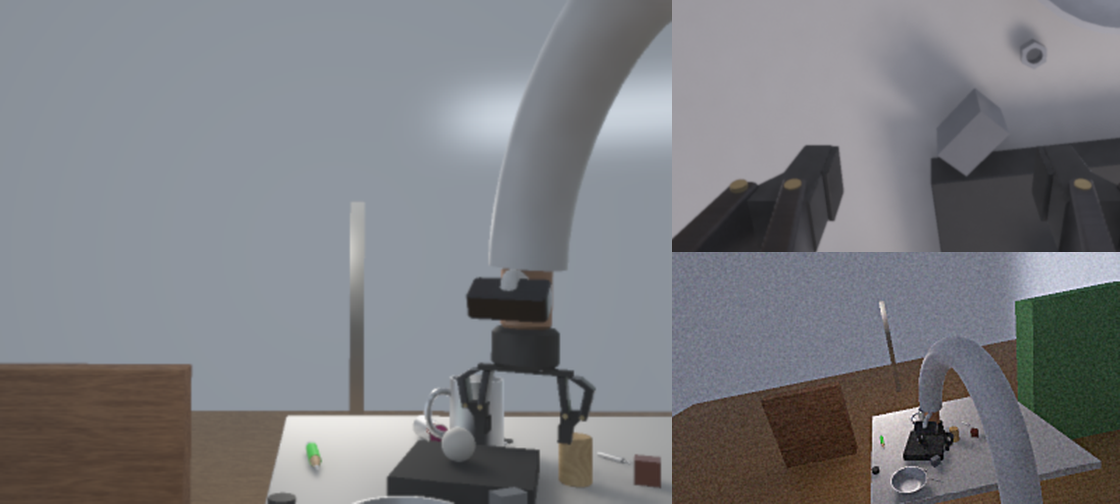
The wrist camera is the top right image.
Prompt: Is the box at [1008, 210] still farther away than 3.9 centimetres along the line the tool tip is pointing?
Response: Yes.

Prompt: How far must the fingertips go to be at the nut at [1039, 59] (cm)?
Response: About 10.6 centimetres straight-line.

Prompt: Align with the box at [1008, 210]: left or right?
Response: Right!

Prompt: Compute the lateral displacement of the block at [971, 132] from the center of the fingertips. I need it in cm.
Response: About 1.7 centimetres right.

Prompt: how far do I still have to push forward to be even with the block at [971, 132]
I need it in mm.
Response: About 64 millimetres, forward only.

